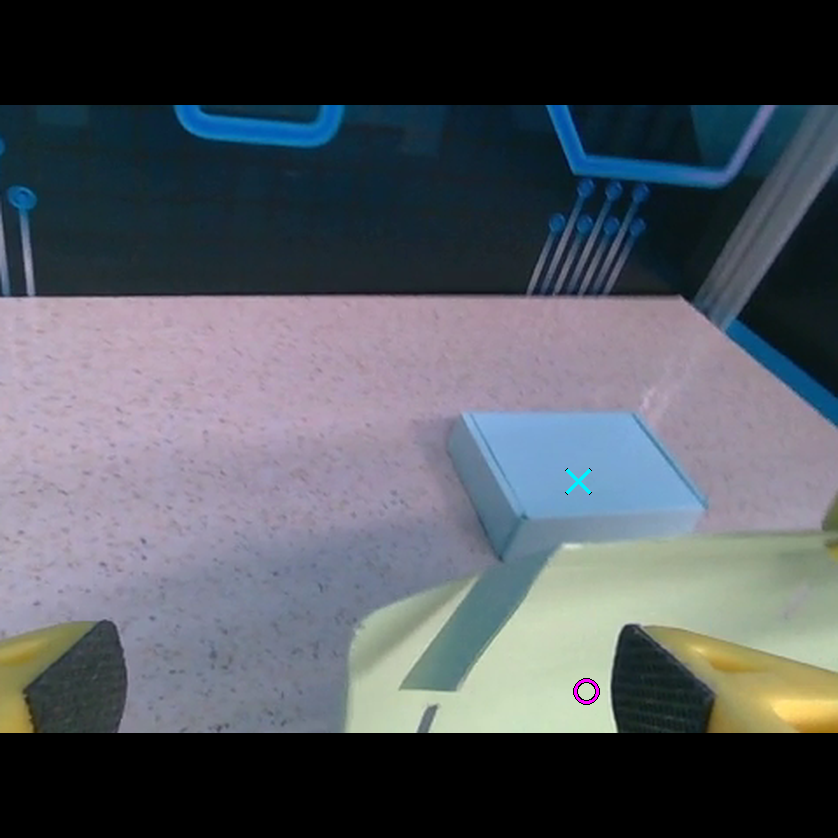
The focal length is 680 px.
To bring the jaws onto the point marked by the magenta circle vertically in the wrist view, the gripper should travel 5.2 inches down.
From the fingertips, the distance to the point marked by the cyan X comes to 15.6 inches.
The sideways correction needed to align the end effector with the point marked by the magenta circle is 3.2 inches right.
